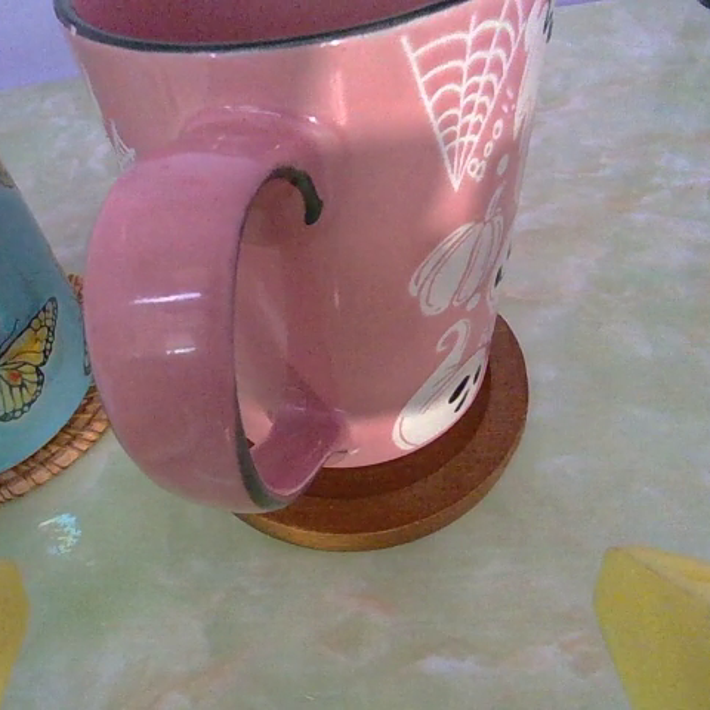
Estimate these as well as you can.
(1) I need the approach-axis distance from the fingertips to the woven straw coaster at [27, 466].
Solution: Around 8 cm to go.
(2) I need the approach-axis distance from the fingertips to the round wooden coaster at [441, 474].
Solution: Around 6 cm to go.
(3) Find the left/right offset of the woven straw coaster at [27, 466] relative to the tips of the gripper.
Solution: 9 cm left to line up with the woven straw coaster at [27, 466].
(4) What's the horizontal offset of the round wooden coaster at [441, 474] from the tool tip in this view?
Solution: Something like 4 cm right.
